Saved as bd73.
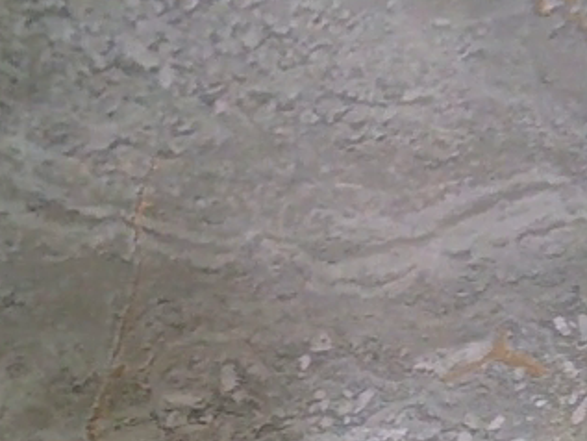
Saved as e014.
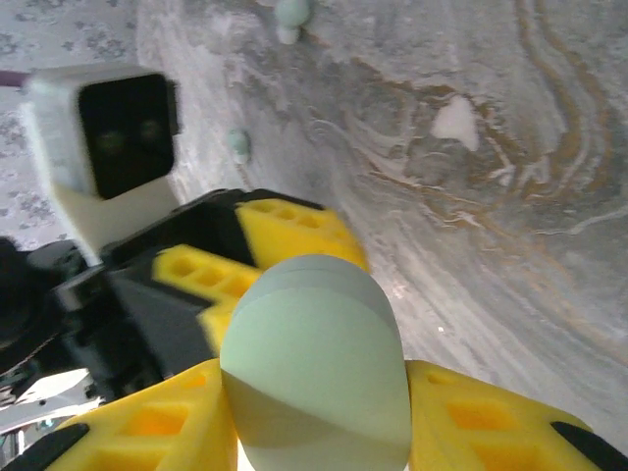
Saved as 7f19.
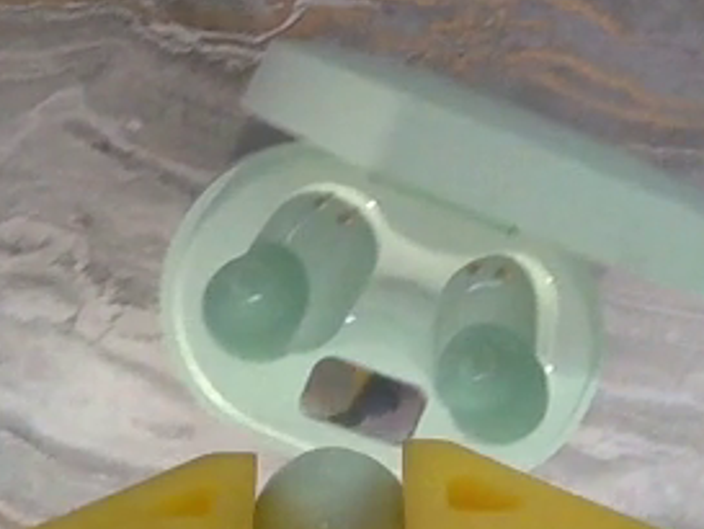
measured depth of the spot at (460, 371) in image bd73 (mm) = 111
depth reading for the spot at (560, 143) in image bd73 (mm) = 111
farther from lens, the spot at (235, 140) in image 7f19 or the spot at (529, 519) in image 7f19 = spot at (235, 140) in image 7f19
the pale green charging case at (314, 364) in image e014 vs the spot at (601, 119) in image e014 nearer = pale green charging case at (314, 364) in image e014
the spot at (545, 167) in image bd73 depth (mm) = 110
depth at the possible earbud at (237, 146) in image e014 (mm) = 294
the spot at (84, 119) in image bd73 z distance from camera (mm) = 80
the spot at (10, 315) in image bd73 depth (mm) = 81
